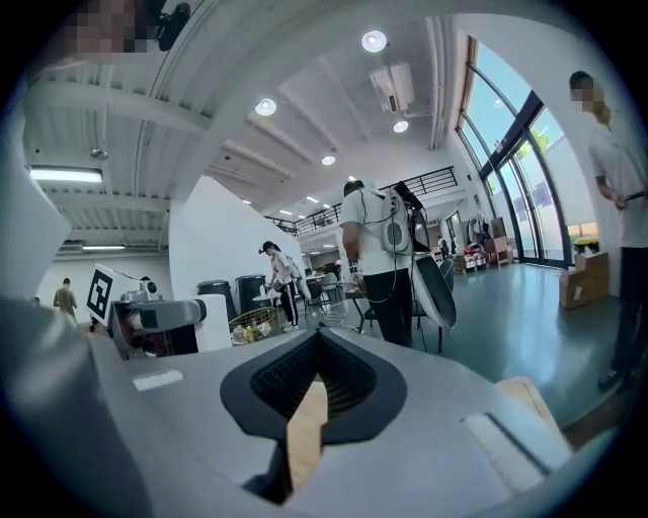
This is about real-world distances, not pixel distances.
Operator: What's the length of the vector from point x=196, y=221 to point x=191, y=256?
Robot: Around 68 centimetres.
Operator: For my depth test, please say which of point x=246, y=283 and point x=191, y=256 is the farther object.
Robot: Point x=246, y=283.
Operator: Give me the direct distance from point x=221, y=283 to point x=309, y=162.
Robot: Around 670 centimetres.
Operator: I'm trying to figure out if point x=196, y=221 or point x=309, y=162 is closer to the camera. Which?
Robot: Point x=196, y=221.
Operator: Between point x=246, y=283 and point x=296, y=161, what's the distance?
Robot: Around 615 centimetres.
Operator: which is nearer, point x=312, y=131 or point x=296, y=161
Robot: Point x=312, y=131.
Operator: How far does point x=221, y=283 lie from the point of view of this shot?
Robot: Around 244 centimetres.
